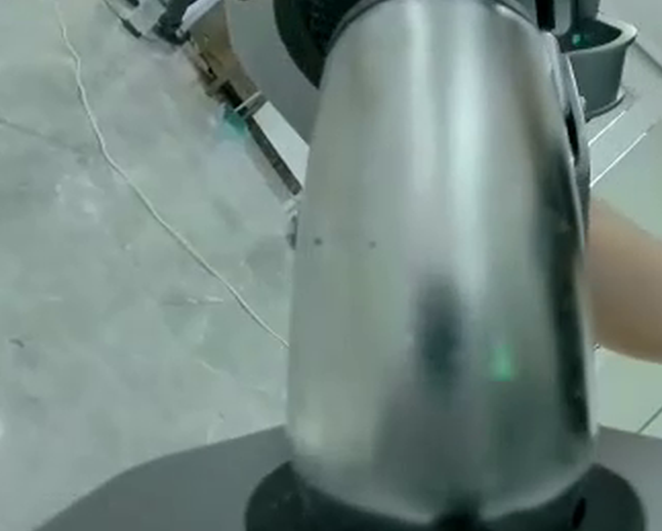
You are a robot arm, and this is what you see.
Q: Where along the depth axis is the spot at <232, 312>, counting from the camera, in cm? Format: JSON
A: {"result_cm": 78.8}
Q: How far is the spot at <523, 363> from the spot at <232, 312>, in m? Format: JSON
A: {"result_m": 0.783}
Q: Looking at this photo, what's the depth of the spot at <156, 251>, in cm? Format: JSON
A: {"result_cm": 70.9}
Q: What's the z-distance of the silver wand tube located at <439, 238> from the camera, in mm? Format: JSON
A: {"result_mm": 72}
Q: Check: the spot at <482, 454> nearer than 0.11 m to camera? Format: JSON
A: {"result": true}
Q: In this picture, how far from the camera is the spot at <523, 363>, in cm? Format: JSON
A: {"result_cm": 6.4}
